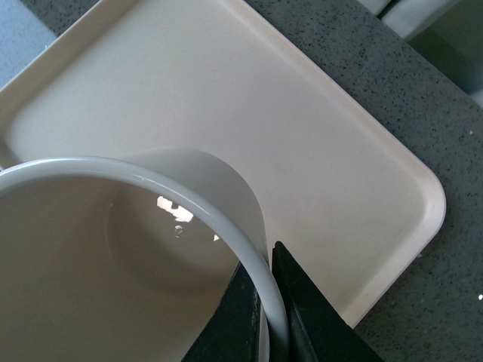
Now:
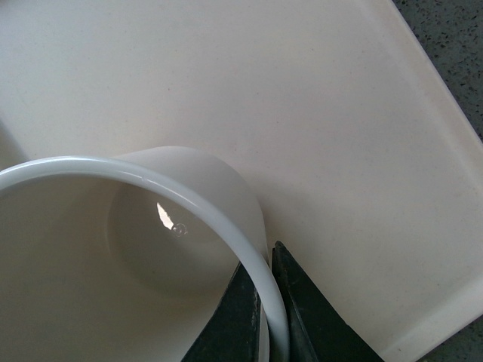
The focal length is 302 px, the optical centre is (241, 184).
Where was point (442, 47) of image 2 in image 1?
[346, 65]
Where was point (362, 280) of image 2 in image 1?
[327, 247]
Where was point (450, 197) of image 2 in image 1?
[378, 171]
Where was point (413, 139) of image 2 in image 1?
[340, 134]
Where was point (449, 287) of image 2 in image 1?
[394, 239]
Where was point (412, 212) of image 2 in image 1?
[352, 187]
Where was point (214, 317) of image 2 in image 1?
on the gripper
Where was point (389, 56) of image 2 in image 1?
[310, 79]
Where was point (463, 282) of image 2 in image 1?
[404, 233]
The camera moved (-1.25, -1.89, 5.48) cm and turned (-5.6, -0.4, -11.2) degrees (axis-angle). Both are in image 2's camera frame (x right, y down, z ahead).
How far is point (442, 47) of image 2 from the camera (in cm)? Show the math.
In image 1: (346, 65)
Lens distortion: small
Corrected for the turn = (346, 65) rotated by (5.6, 0.4, 11.2) degrees = (378, 54)
Disparity in x = 378 − 442 = -64 px
Pixels from centre = 378 − 241 = 137 px
Depth = (focal length × move right − pixels from centre × move ahead) / disparity = (302 × (-1.25) − 137 × 5.48) / (-64) = (-377.5 − 750.76) / (-64) = -1128.26 / (-64) = 17.6 cm
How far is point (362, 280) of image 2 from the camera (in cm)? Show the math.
In image 1: (327, 247)
Lens distortion: small
Corrected for the turn = (327, 247) rotated by (5.6, 0.4, 11.2) degrees = (317, 232)
Disparity in y = 232 − 280 = -48 px
Pixels from centre = 232 − 184 = 48 px
Depth = (focal length × move down − pixels from centre × move ahead) / disparity = (302 × (-1.89) − 48 × 5.48) / (-48) = (-570.78 − 263.04) / (-48) = -833.82 / (-48) = 17.4 cm
